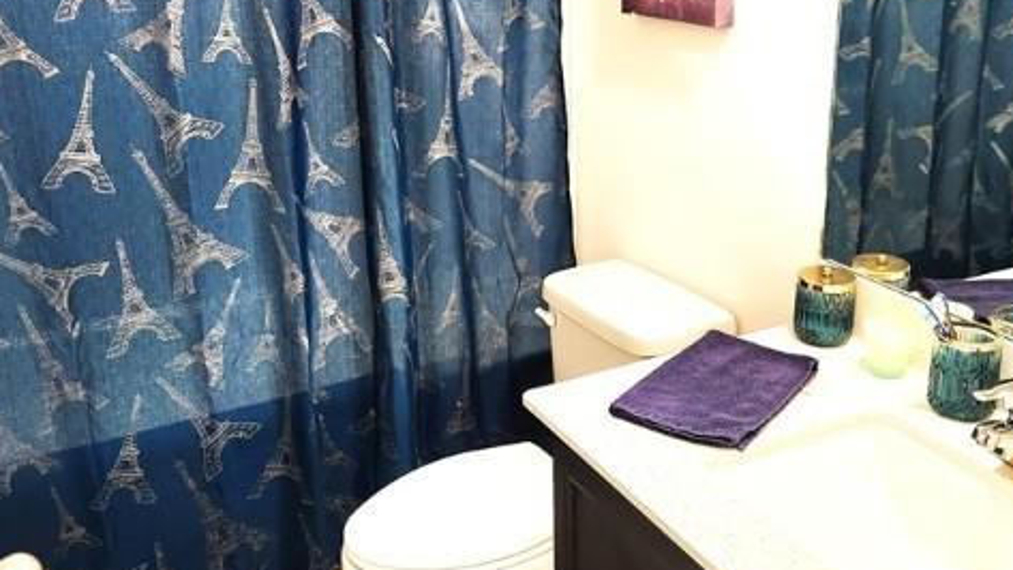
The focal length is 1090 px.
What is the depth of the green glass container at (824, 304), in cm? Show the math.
Edge pixels: (824, 260), (824, 349)
Real size: about 14.9 cm
Size in pixels = 349 - 260 = 89 px
Depth = focal length * real size / size in pixels = 1090 * 14.9 / 89 = 182.5 cm
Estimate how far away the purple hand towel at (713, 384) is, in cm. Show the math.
Edge pixels: (609, 413), (817, 360)
Real size: about 33.1 cm
Size in pixels = sqrt((817 - 609)^2 + (413 - 360)^2) = 215 px
Depth = focal length * real size / size in pixels = 1090 * 33.1 / 215 = 167.8 cm
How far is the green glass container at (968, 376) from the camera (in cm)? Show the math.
Edge pixels: (964, 320), (964, 424)
Real size: about 14.9 cm
Size in pixels = 424 - 320 = 104 px
Depth = focal length * real size / size in pixels = 1090 * 14.9 / 104 = 156.2 cm
